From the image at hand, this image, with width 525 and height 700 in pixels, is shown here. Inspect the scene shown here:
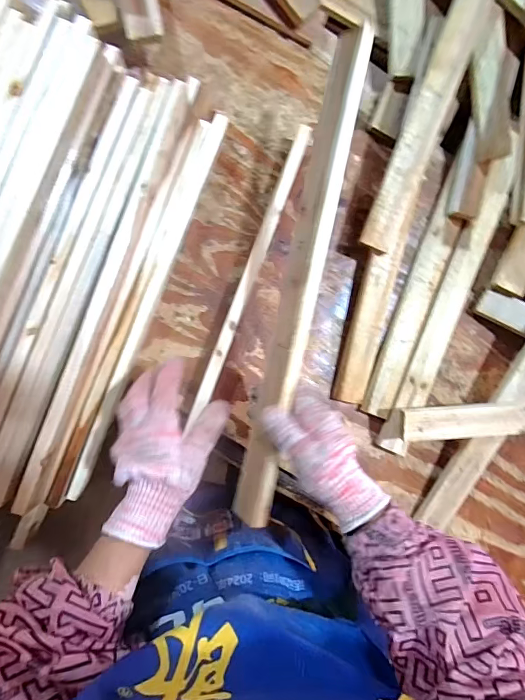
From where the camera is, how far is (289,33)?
1.752ft

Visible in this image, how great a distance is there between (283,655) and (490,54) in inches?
26.96

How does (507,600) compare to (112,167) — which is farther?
(112,167)

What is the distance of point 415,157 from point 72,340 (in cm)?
46.0

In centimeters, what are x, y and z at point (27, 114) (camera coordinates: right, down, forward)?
(-25.2, -25.3, 42.7)

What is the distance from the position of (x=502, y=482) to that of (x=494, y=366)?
0.169 meters

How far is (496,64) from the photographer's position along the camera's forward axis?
49.9 cm

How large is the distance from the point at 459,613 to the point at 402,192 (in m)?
0.441

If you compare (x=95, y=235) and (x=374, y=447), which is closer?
(x=95, y=235)

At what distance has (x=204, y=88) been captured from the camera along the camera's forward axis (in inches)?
20.73

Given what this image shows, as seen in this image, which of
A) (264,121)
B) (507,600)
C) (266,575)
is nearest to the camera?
(507,600)

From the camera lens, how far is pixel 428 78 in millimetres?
478

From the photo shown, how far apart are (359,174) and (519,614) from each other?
51.4 cm

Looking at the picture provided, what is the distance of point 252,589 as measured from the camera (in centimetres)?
39.6

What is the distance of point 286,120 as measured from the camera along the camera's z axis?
1.773 ft

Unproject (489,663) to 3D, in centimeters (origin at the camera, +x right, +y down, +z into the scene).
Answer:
(16.7, 23.1, 29.4)

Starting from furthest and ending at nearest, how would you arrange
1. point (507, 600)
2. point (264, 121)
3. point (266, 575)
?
point (264, 121)
point (266, 575)
point (507, 600)

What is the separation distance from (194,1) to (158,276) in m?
0.367

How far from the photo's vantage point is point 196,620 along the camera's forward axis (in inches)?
12.10

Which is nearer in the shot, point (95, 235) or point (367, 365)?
point (95, 235)

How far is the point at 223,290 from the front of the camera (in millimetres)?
532

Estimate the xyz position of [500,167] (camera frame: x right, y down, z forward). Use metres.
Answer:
(0.329, -0.253, 0.553)

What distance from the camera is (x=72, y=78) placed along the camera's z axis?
437 millimetres
